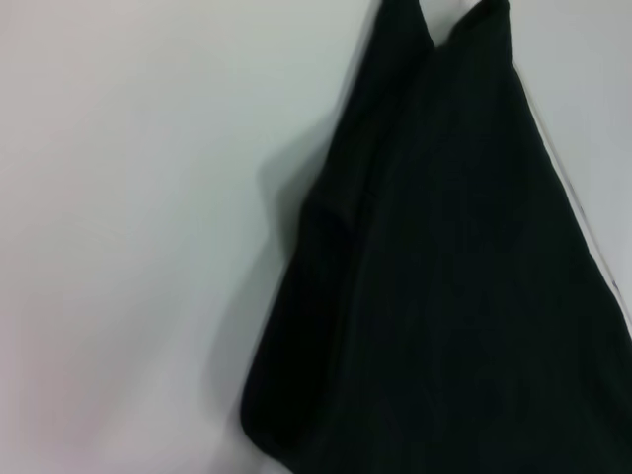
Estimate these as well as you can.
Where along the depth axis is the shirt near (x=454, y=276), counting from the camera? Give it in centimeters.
About 27.6cm.

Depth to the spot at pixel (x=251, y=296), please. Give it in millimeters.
About 188mm.

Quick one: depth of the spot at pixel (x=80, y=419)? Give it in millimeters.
About 143mm.

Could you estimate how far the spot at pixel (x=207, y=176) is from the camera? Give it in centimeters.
About 17.6cm.

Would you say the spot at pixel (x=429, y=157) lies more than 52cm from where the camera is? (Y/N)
N.

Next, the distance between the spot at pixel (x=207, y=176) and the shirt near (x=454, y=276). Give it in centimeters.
About 14.3cm.

